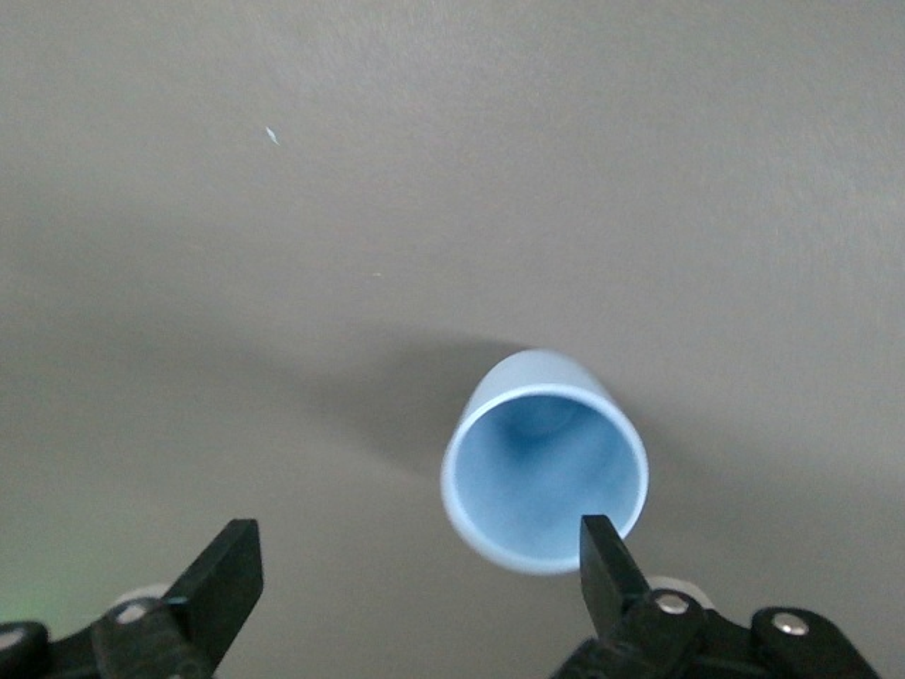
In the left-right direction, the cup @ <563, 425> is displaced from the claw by 72mm right.
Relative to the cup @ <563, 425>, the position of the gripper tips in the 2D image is lower.
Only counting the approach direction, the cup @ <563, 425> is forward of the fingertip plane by 154mm.
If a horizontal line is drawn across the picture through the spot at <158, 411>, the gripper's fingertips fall below it.
